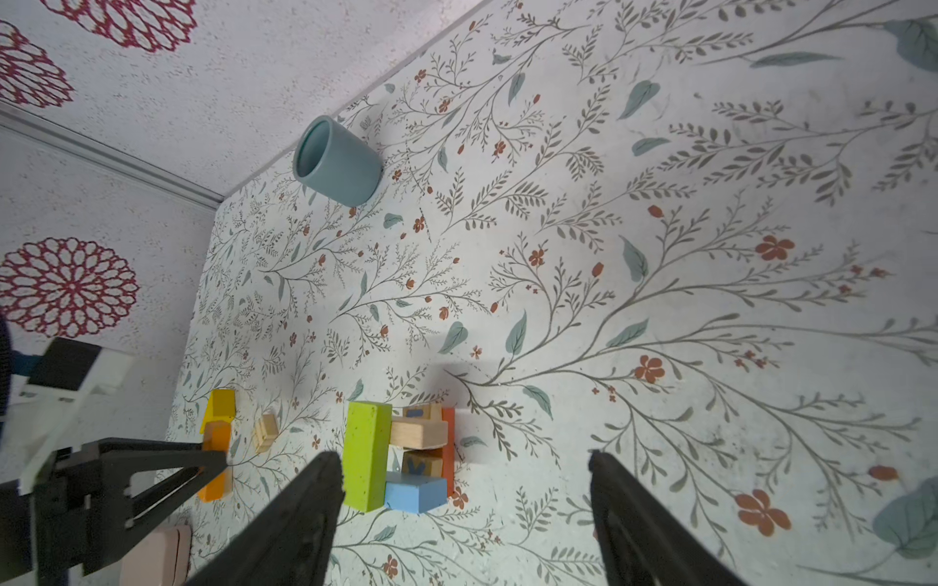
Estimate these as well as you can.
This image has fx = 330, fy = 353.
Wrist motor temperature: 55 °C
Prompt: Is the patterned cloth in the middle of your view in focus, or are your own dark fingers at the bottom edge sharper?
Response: The cloth is sharper

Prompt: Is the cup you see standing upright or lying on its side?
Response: Lying on its side

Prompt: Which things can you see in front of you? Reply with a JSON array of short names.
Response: ["grey-blue cup", "green block", "blue block", "light wooden block", "orange-red block", "yellow block", "floral tablecloth", "black gripper"]

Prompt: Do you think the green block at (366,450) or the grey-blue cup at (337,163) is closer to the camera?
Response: the green block

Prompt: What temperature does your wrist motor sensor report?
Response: 55 °C

